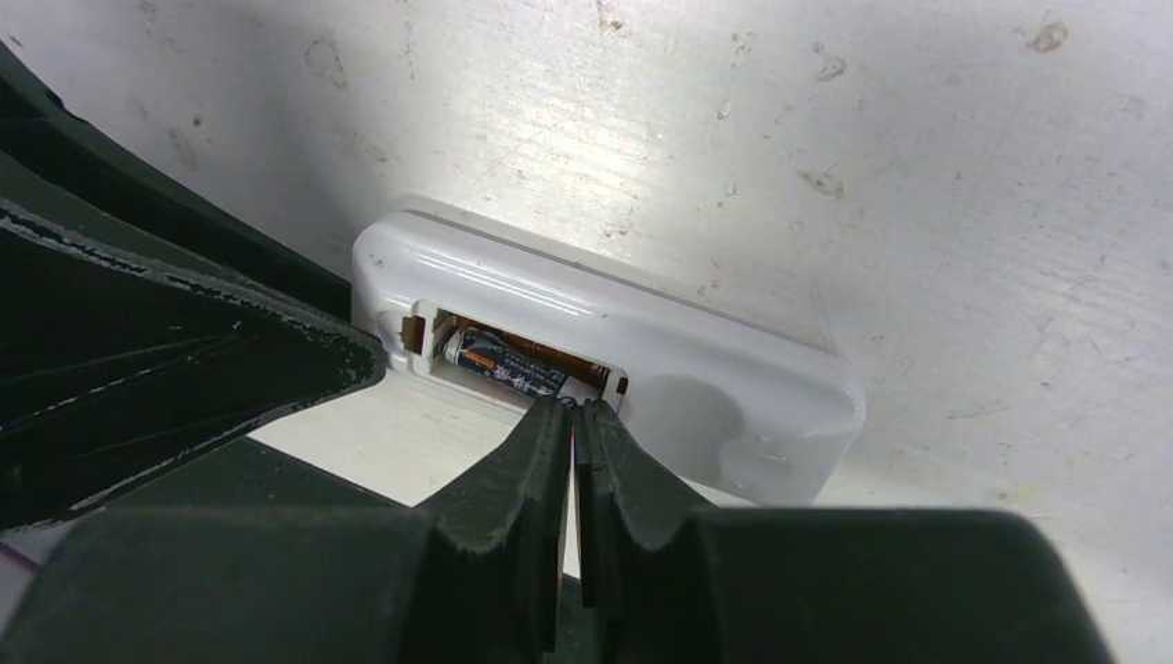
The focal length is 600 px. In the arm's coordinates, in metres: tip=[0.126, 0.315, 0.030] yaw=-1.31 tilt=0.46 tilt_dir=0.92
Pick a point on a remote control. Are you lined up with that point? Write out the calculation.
Remote control: pixel (607, 353)
Where the gripper would land: (569, 404)
Error right in the image ≈ 0.008 m
Error up in the image ≈ 0.015 m
Image right, in the arm's axes = (cos(yaw), sin(yaw)) = (cos(-1.31), sin(-1.31)) = (0.258, -0.966)
Image up, in the arm's axes = (-sin(yaw), cos(yaw)) = (0.966, 0.258)
Move = error right * image right + error up * image up = 0.008 * (0.258, -0.966) + 0.015 * (0.966, 0.258) = (0.017, -0.004) m
Target = tip + move = (0.126, 0.315) + (0.017, -0.004) = (0.143, 0.311) m
Distance to move = sqrt(0.017^2 + (-0.004)^2) = 0.017 m
Lined up (within 0.02 m)? 0.017 < 0.02, so yes
